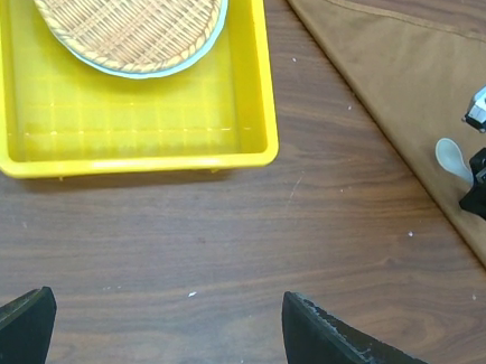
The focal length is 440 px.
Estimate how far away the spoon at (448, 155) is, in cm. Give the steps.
Actual size ≈ 5.0 cm
Opposite edges: (440, 139), (459, 177)
Size in pixels = sqrt((459 - 440)^2 + (177 - 139)^2) = 42 px
Depth = focal length * actual size / size in pixels = 440 * 5.0 / 42 = 52.4 cm
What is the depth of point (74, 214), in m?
0.415
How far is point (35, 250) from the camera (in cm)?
40.4
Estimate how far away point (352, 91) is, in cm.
50.7
